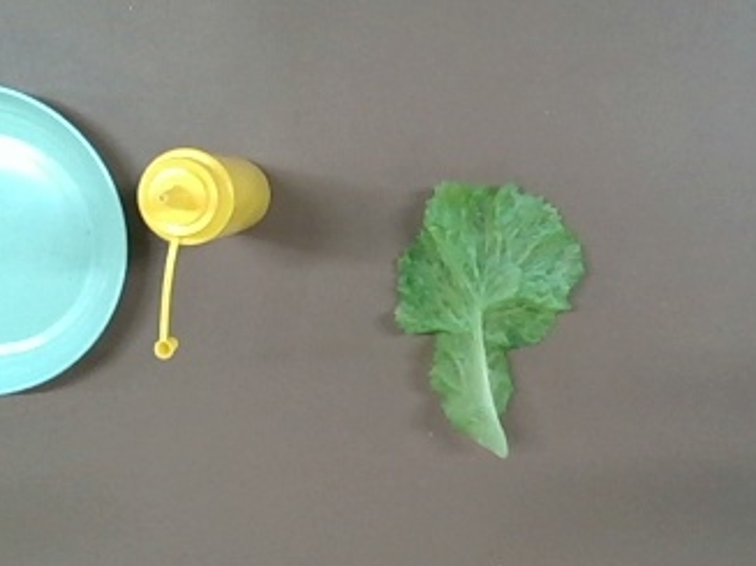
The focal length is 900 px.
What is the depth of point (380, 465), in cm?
60.5
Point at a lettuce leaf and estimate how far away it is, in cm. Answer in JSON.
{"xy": [491, 271], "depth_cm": 56.6}
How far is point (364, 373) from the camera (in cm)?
59.6
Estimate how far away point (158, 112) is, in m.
0.573
